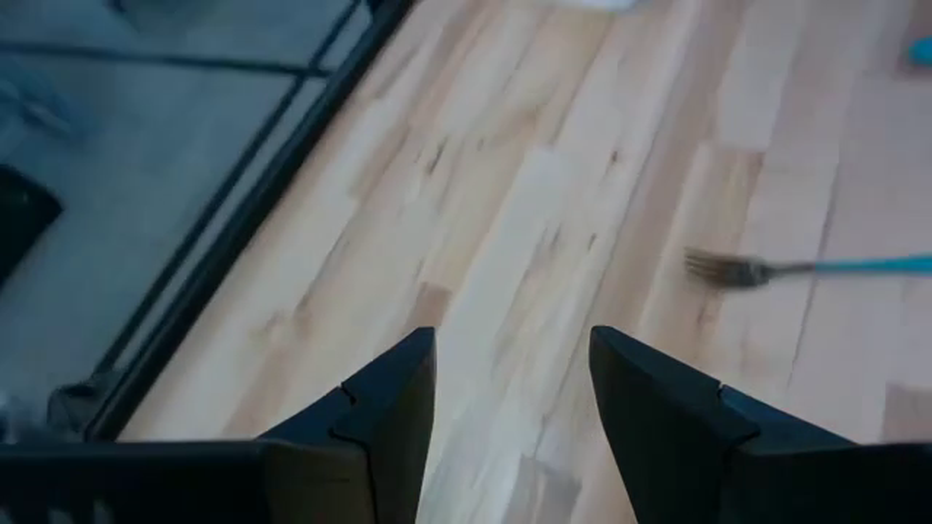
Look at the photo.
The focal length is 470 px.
### If the image were rotated 90 degrees clockwise, would the fork at (723,270) be below or above the turquoise-blue handle at (907,264)?
Above

### If this photo were printed on thin paper and held up to a light, would the fork at (723,270) look to the left or right of the turquoise-blue handle at (907,264) when seen from the front?
Left

